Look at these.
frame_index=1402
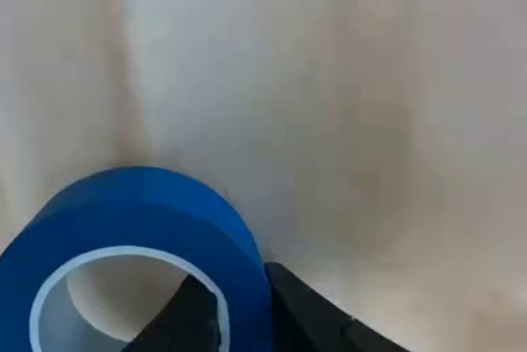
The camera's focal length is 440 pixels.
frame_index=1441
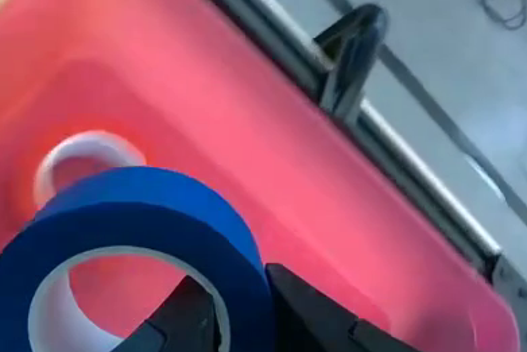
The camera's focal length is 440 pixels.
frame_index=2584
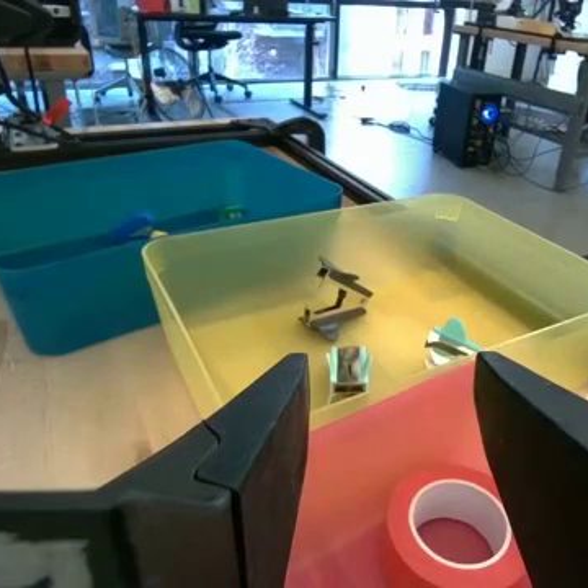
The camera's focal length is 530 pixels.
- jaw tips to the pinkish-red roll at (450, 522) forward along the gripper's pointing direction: 9.6 cm
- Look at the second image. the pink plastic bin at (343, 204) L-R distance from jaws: 7.0 cm to the right
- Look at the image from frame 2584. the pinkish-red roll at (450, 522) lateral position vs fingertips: 3.4 cm to the right
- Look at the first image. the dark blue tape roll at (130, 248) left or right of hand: left
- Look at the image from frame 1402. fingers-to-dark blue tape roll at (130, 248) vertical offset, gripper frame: 2.0 cm up
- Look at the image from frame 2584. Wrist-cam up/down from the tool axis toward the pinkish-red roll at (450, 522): down
